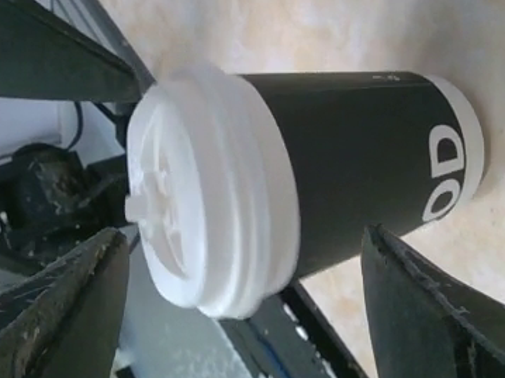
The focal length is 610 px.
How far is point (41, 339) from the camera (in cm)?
8.8
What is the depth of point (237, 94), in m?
0.185
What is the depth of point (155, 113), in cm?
19.5
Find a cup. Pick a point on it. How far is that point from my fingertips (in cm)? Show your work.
Where the fingertips would meet: at (244, 237), depth ≈ 14.9 cm
Cup: at (283, 159), depth ≈ 18.1 cm
Forward = object depth - fingertip depth = 18.1 - 14.9 = 3.2 cm
Right of the fingertips ≈ 1.1 cm
Down from the fingertips ≈ -1.9 cm
Straight-line distance = √(forward² + right² + down²) = √(3.2² + 1.1² + (-1.9)²) = 3.9 cm
